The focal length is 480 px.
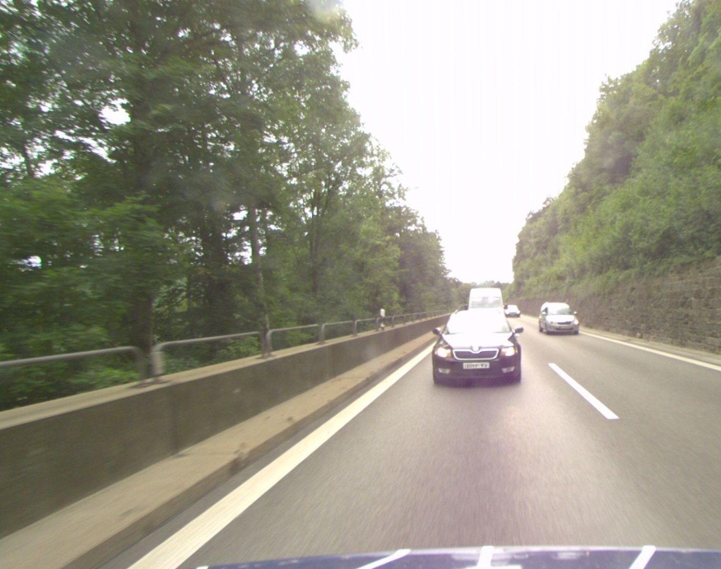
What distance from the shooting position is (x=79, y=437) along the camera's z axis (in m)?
4.33

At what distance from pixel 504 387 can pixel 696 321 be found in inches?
311

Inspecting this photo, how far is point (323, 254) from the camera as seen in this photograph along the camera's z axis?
3634cm

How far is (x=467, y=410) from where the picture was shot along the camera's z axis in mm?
7462

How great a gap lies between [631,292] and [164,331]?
20.0 meters

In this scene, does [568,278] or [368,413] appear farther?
[568,278]

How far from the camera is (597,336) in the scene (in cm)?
2015

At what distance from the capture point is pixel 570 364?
1178 cm

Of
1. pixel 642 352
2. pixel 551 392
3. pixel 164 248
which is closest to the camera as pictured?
pixel 551 392

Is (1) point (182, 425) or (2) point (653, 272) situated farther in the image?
(2) point (653, 272)

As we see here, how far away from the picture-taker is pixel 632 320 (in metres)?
18.2

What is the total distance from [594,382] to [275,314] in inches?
576

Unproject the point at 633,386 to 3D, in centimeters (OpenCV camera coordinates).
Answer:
(523, 196, 813)

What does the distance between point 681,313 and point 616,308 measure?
806cm

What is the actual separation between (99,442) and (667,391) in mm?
8131

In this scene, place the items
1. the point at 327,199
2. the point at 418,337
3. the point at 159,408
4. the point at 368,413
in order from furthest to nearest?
the point at 327,199, the point at 418,337, the point at 368,413, the point at 159,408

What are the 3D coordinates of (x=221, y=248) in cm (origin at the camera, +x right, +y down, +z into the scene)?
(-594, -162, 2477)

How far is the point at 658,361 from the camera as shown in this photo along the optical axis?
1113cm

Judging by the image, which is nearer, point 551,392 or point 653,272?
point 551,392

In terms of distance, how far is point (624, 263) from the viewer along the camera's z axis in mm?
21371

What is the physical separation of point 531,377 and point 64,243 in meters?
11.1

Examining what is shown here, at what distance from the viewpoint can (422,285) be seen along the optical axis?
61480mm

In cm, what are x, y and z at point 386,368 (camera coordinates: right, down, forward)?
(76, 211, 1215)
